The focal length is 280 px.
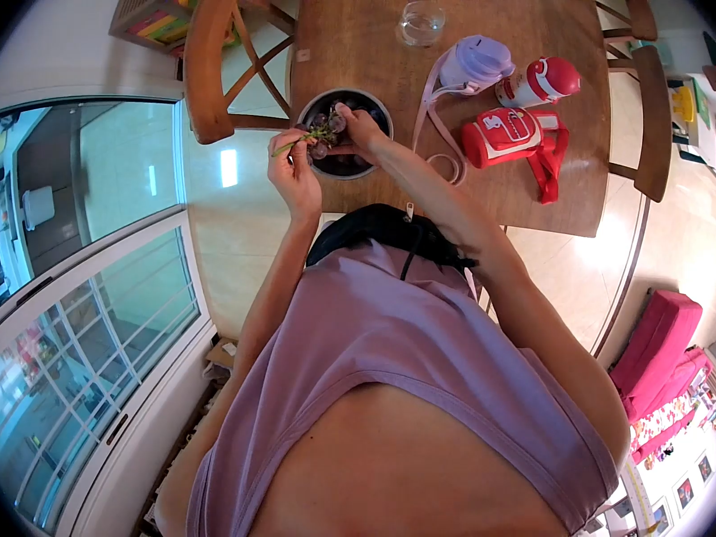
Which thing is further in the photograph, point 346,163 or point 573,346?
point 346,163

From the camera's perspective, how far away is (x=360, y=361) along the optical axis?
0.22 meters

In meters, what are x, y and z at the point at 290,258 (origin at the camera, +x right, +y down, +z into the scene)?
(-0.088, -0.013, 0.354)

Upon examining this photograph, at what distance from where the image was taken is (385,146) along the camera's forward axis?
34.8 cm

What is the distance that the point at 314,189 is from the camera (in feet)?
1.11

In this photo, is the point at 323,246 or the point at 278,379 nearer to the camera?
the point at 278,379

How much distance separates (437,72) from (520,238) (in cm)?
105.9

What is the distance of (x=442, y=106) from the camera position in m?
0.47

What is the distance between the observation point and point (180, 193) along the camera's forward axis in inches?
51.02

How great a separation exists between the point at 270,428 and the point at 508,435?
17.0cm

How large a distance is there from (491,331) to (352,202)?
431mm

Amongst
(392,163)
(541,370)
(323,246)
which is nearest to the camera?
(541,370)

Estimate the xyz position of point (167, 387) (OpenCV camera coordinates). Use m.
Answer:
(-0.994, 0.617, 1.087)

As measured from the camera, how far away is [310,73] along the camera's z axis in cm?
47.4

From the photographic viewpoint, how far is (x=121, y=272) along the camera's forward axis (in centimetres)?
113.4

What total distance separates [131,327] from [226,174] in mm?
2080

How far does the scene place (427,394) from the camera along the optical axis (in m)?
0.19

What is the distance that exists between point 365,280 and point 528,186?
0.46 metres

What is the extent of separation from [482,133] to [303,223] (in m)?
0.35

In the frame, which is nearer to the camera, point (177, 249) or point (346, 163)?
point (346, 163)

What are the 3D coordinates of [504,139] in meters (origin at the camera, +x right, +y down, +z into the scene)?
(0.260, -0.231, 0.403)

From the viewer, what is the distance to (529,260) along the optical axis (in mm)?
1273

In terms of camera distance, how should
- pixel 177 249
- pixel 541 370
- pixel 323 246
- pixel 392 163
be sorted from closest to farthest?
pixel 541 370 < pixel 392 163 < pixel 323 246 < pixel 177 249
